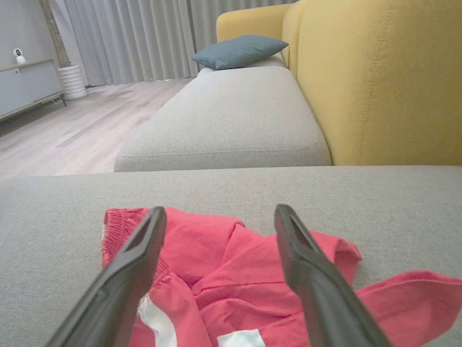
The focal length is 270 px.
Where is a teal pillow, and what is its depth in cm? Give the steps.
Pixel: (234, 53)
Endpoints: (198, 64), (280, 40)
Size in pixels = √((280 − 198)² + (64 − 40)²) = 85 px
Physical size ≈ 53.3 cm
Depth = focal length × physical size / size in pixels = 270 × 53.3 / 85 = 169.3 cm
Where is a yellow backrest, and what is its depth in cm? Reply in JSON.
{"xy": [419, 59], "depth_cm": 43.4}
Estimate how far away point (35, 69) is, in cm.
256.7
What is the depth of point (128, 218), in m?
0.283
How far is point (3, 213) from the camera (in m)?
0.438
